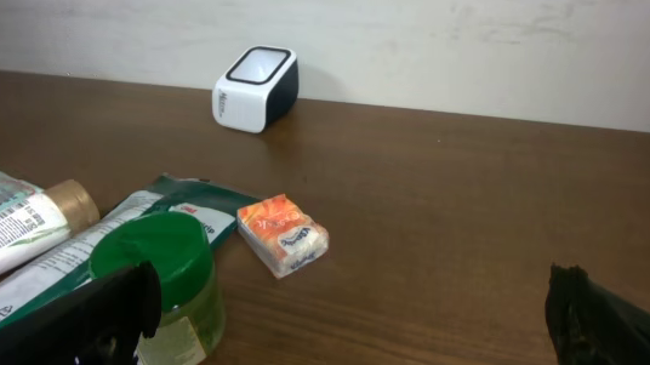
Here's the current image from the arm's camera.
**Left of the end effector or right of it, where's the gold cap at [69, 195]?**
Left, as far as I can tell.

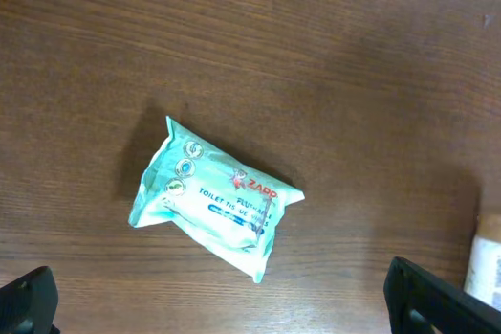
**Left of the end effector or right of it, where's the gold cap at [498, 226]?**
Right, as far as I can tell.

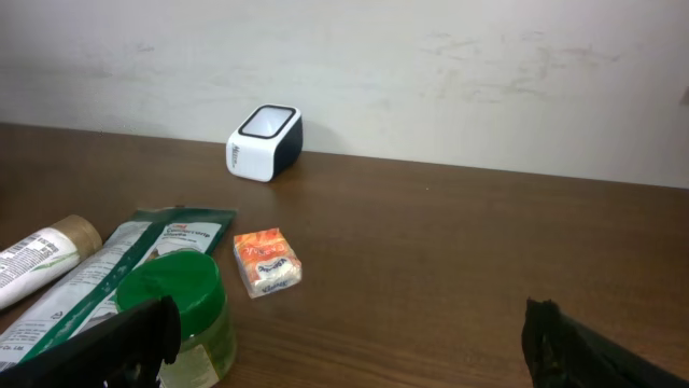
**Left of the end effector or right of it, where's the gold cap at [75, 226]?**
Left, as far as I can tell.

